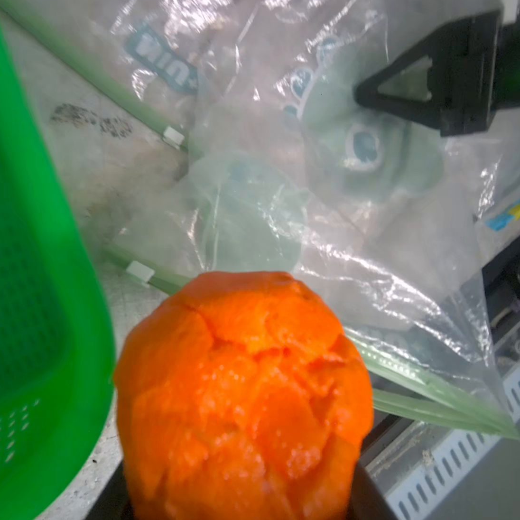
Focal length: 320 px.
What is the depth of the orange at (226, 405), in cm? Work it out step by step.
Actual size ≈ 5.5 cm
Endpoints: (117, 405), (372, 405)
Size in the image = 372 − 117 = 255 px
Distance = focal length × actual size ÷ size in the image = 320 × 5.5 ÷ 255 = 6.9 cm
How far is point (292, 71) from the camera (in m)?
0.28
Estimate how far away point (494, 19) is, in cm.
20.5
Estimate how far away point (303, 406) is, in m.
0.07
